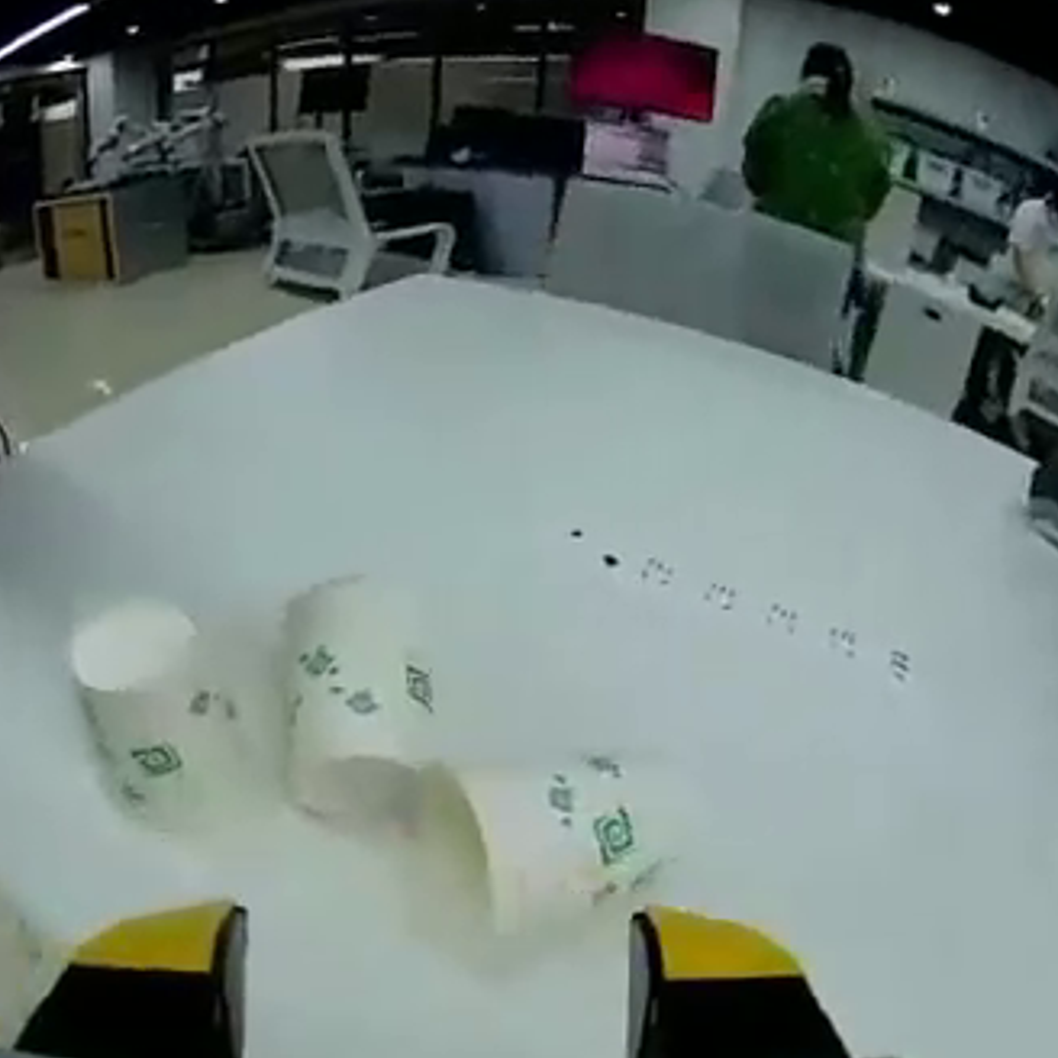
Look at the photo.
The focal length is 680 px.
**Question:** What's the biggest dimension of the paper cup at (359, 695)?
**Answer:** 10.2 cm

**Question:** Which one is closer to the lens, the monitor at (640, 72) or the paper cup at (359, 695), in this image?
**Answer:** the paper cup

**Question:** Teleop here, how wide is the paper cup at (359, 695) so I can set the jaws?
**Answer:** 5.7 cm

